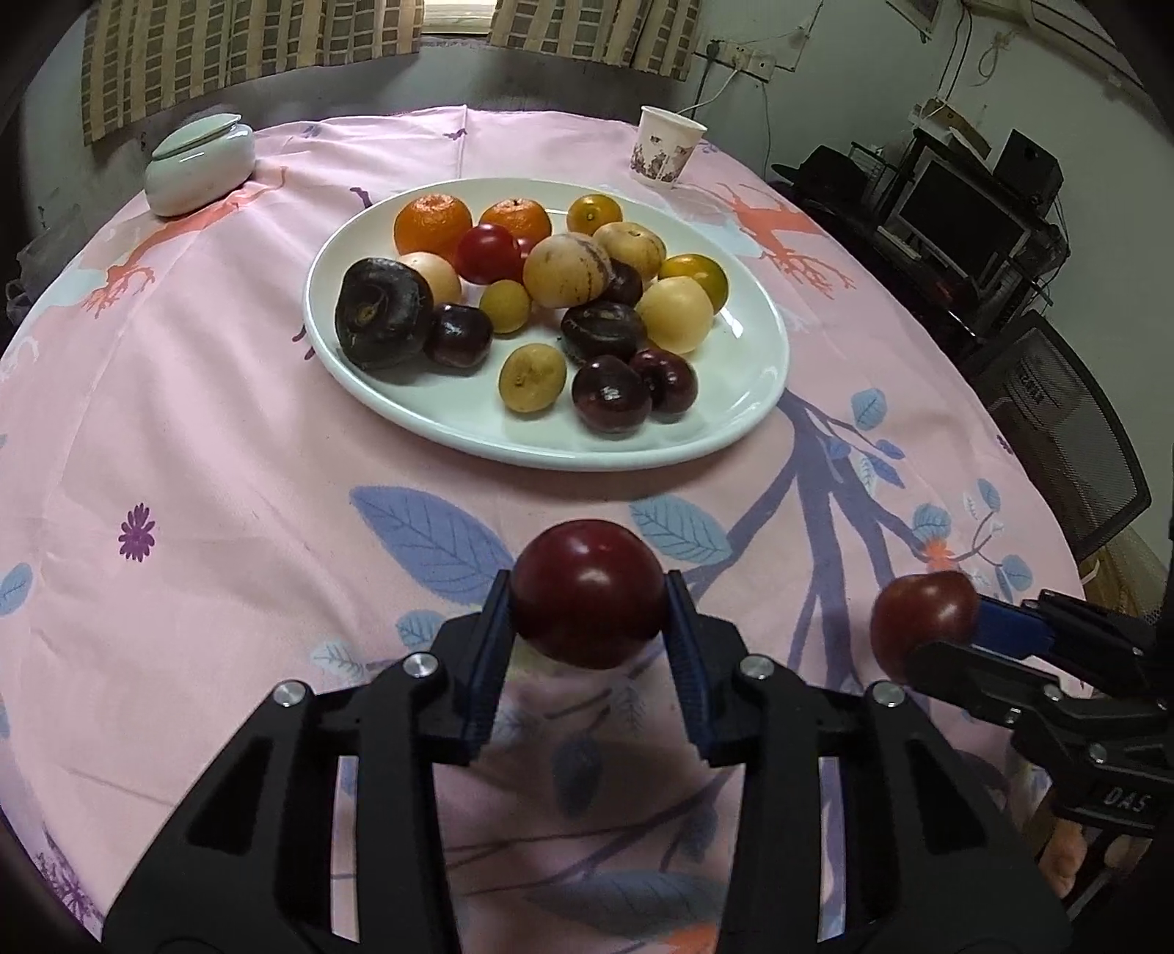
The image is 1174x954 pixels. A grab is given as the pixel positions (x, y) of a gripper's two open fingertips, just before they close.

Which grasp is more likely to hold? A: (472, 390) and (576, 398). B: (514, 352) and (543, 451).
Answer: B

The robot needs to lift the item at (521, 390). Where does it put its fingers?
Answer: [[495, 371], [531, 436]]

